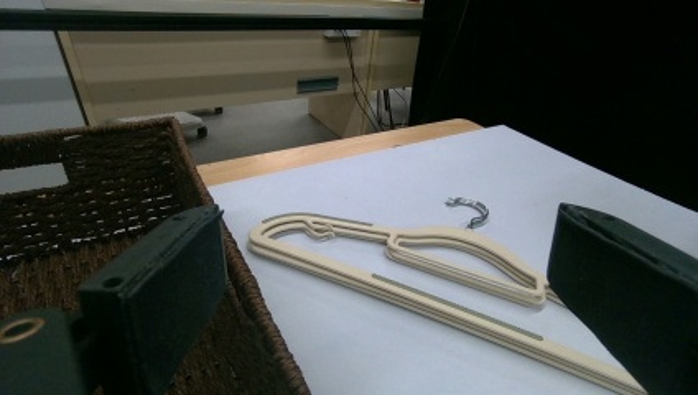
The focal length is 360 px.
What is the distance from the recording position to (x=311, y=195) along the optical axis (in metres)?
0.46

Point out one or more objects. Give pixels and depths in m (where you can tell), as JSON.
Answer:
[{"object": "basket wall", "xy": [107, 190], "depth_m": 0.331}, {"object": "hanger", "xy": [410, 262]}]

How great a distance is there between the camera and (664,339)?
65mm

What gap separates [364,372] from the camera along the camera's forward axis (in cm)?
26.6

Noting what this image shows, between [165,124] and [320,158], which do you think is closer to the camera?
[165,124]

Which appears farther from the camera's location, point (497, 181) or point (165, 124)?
point (497, 181)

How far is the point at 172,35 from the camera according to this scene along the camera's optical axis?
124.5 centimetres

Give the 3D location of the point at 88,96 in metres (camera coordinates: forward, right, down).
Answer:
(1.208, -0.891, -0.345)

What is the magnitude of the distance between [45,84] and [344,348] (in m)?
1.31

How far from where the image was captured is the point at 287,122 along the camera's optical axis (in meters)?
2.15

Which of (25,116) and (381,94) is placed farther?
(381,94)

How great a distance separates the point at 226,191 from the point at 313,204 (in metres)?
0.11

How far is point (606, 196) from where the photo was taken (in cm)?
52.7

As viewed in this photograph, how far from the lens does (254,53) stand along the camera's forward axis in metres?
1.42

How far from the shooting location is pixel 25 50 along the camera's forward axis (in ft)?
3.35

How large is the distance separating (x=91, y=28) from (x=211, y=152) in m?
0.94

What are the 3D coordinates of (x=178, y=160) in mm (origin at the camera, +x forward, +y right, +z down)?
(303, -145, -32)

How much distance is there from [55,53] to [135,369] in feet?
4.57
